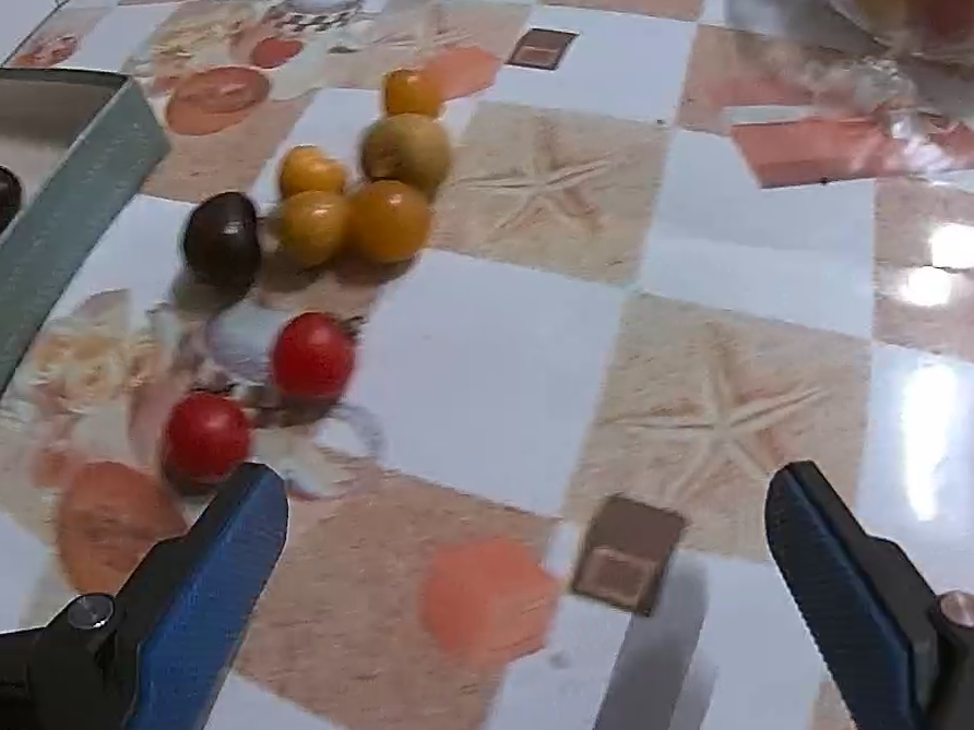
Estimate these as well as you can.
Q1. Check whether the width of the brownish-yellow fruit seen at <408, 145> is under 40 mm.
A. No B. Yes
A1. B

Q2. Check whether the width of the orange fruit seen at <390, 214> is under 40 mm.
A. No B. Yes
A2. B

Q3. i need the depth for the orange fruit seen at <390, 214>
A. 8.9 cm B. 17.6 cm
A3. B

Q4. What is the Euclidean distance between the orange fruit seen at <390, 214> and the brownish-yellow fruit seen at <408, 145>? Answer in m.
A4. 0.023 m

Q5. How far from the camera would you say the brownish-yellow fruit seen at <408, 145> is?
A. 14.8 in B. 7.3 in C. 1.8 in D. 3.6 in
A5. B

